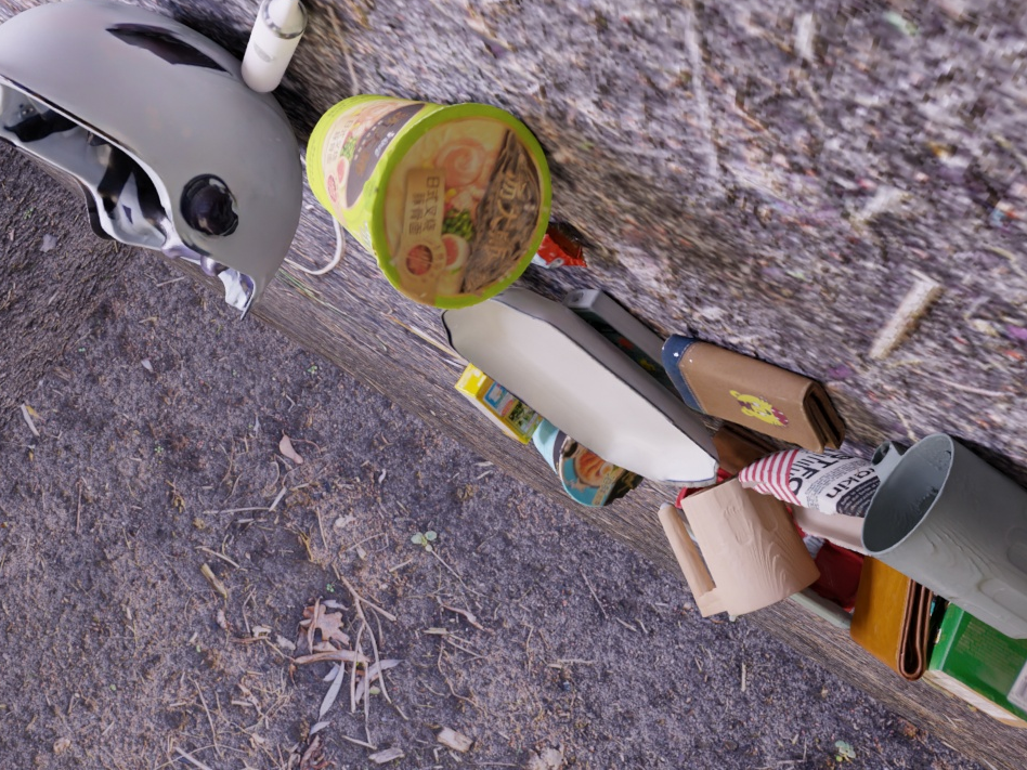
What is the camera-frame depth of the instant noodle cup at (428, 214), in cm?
56.9
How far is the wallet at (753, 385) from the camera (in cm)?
68.6
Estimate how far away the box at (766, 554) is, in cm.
95.0
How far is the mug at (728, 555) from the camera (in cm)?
85.0
